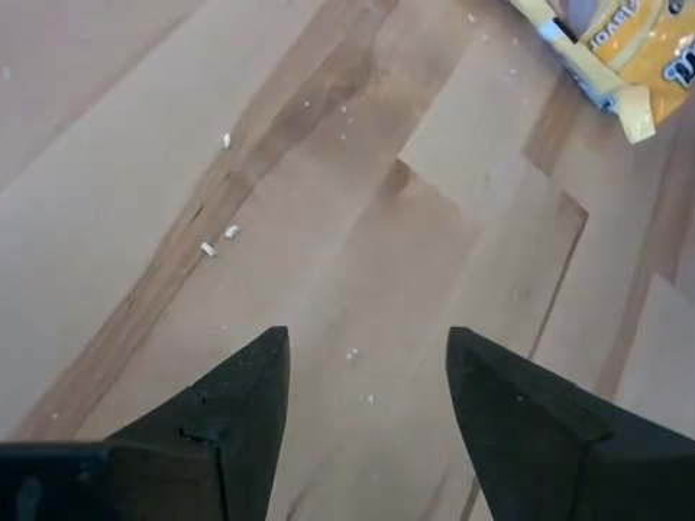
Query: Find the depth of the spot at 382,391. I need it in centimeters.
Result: 15.5 cm
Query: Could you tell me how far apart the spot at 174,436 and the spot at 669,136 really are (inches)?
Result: 11.2 in
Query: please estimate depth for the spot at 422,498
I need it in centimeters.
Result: 15.2 cm
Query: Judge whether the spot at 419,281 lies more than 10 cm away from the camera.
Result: yes
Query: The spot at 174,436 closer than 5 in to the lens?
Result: yes
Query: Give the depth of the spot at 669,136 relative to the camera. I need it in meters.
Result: 0.252 m
